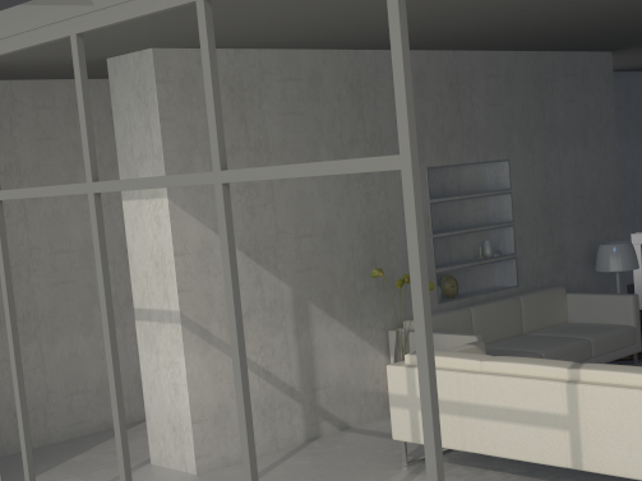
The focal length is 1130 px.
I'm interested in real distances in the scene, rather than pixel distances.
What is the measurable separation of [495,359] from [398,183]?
7.22 ft

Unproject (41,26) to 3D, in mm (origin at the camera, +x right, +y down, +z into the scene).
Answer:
(-1285, -986, 5318)

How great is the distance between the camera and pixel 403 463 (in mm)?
6439

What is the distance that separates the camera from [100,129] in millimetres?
8180

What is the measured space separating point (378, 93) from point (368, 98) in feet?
0.35

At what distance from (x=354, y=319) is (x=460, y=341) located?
756mm

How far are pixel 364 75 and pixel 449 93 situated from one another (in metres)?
0.86

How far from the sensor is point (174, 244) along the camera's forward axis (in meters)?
6.62

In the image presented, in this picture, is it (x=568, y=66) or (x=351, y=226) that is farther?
(x=568, y=66)

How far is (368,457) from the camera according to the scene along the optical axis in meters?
6.71

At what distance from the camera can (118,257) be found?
8.26m

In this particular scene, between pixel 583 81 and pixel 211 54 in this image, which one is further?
pixel 583 81

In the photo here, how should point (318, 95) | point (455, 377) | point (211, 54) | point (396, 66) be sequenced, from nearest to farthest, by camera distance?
point (396, 66), point (211, 54), point (455, 377), point (318, 95)

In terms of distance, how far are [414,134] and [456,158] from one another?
4.64 meters

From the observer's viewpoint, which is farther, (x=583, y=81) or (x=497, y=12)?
(x=583, y=81)

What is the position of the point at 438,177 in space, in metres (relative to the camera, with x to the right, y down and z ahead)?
(0.88, -0.47, 8.45)

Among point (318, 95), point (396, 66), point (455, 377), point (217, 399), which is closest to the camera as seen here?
point (396, 66)

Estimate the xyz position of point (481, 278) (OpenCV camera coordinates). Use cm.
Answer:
(125, 30, 877)

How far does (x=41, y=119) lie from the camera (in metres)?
7.89

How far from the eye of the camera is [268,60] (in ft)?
23.3

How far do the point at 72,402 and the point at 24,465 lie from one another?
201 centimetres

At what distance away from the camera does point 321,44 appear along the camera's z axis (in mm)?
7068

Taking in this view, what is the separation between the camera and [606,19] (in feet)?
23.0
